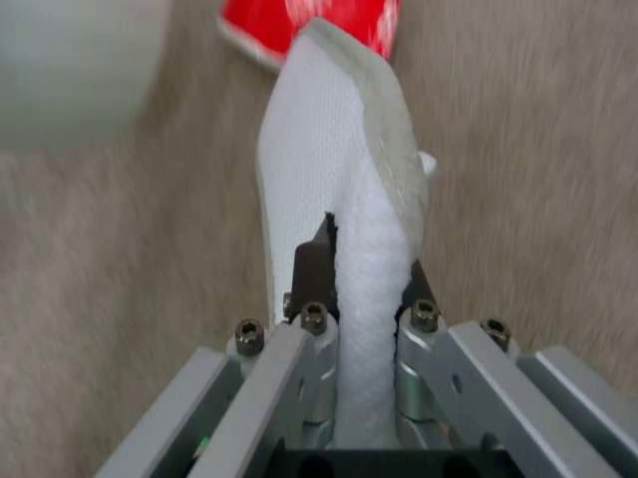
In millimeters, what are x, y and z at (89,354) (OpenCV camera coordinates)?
(-216, 82, 303)

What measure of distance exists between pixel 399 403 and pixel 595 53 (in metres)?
0.223

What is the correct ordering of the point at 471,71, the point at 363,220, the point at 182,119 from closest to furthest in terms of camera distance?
the point at 363,220
the point at 471,71
the point at 182,119

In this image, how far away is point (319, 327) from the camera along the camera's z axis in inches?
3.51

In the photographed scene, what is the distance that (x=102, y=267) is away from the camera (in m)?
0.322

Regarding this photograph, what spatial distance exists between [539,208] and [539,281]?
0.113ft

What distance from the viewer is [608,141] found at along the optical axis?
0.189 meters

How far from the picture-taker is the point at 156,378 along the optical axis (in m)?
0.271

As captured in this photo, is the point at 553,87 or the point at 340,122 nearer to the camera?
the point at 340,122

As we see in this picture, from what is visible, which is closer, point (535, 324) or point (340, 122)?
point (340, 122)

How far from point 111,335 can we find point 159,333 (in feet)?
0.191

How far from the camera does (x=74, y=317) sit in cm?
32.2

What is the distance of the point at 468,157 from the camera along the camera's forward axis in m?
0.218

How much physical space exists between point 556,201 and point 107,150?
418mm

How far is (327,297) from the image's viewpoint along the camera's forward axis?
0.099m

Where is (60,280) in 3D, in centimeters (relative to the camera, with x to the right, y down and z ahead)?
(-27.3, 3.3, 34.1)

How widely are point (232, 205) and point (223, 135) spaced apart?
0.057m

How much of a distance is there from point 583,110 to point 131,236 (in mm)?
372

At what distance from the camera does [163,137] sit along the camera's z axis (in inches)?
13.01

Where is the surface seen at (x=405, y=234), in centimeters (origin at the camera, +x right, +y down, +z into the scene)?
(2.8, -0.1, 10.4)

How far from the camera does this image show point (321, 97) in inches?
5.61

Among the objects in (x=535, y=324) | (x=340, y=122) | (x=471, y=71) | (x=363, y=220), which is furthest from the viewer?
(x=471, y=71)

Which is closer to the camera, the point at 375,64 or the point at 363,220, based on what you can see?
the point at 363,220
